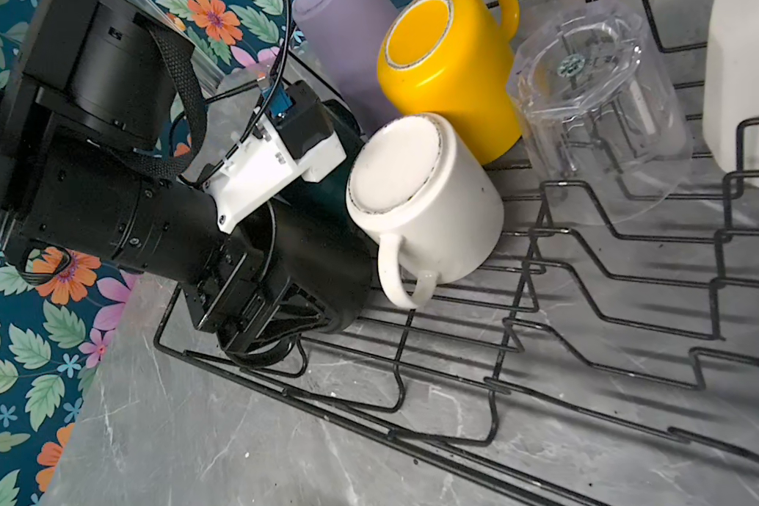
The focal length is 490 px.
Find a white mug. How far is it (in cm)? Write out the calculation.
Pixel: (420, 192)
Opposite edges: (370, 138), (464, 276)
Apparent size = sqrt((464 - 370)**2 + (276 - 138)**2) = 167 px
Physical size ~ 10.9 cm
Distance from the camera = focal length * physical size / apparent size = 490 * 10.9 / 167 = 32.0 cm
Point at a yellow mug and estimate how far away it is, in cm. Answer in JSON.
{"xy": [445, 54], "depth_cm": 30.4}
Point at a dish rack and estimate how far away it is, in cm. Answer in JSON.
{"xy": [631, 373], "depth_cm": 27.0}
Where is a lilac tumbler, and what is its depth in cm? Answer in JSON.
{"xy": [343, 12], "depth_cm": 36.8}
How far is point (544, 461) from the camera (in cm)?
29.6
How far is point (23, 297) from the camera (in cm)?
71.0
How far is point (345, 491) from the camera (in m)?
0.374
